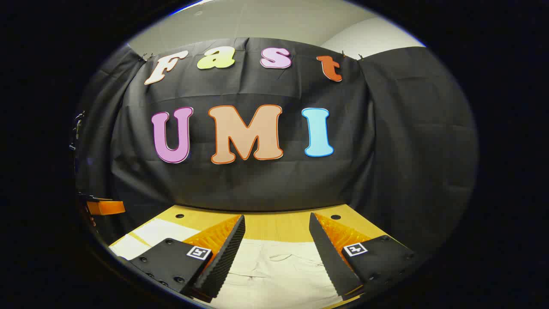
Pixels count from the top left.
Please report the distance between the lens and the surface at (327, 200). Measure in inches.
29.7 inches.
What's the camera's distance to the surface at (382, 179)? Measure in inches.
29.9 inches.
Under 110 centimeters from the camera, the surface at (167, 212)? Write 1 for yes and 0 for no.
1
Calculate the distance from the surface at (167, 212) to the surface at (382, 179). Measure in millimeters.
1444 millimeters.
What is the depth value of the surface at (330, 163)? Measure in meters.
0.735 meters.
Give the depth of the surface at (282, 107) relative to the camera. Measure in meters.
0.684 meters.
